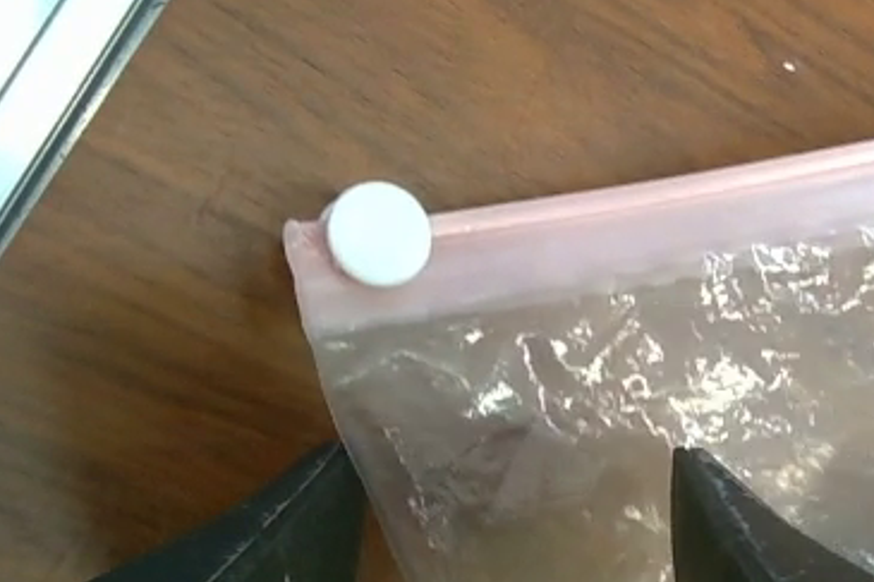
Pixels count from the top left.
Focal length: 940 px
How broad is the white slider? 0.6 inches.
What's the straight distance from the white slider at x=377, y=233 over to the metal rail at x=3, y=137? 2.3 inches.
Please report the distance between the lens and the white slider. 5.4 inches.
